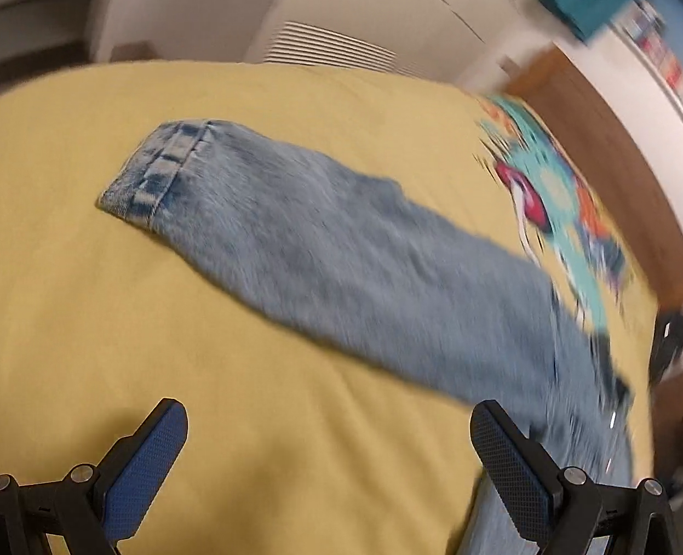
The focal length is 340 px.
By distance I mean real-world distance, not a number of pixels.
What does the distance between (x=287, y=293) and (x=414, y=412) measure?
0.10 meters

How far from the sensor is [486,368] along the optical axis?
0.775 feet

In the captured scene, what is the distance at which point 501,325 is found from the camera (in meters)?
0.27

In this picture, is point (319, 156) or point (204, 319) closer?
point (204, 319)

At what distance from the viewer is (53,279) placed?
4.53 inches

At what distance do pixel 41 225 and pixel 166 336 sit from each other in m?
0.09

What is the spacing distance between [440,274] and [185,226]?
0.19 m

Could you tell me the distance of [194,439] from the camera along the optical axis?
0.12 metres

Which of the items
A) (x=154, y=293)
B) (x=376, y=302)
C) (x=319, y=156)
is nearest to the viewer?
(x=154, y=293)

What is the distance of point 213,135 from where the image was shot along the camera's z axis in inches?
8.28

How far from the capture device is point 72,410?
96 millimetres

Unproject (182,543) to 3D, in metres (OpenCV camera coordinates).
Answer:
(-0.062, 0.104, 0.092)

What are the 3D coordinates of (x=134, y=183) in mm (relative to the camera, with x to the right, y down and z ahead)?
(-117, -57, 163)

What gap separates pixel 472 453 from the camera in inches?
7.68

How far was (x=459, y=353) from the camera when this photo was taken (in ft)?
0.76

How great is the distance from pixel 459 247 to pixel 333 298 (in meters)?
0.17

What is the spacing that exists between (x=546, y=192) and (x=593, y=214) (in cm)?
59.8

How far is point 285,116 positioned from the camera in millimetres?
271

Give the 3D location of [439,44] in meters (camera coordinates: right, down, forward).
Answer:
(0.456, -1.071, 1.237)

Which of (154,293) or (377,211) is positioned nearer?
(154,293)

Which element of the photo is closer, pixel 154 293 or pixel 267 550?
pixel 267 550

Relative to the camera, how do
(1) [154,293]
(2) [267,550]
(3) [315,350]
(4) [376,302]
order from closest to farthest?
1. (2) [267,550]
2. (1) [154,293]
3. (3) [315,350]
4. (4) [376,302]

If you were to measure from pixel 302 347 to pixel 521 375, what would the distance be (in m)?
0.20
